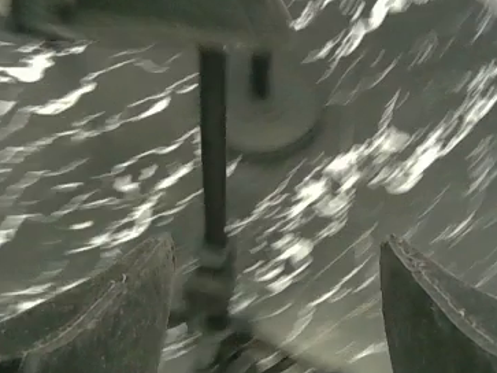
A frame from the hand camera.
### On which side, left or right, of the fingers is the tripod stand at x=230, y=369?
Left.

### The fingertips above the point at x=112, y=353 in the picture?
Yes.

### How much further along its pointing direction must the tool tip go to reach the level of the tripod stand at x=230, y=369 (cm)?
6 cm.

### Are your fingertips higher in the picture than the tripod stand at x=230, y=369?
Yes.

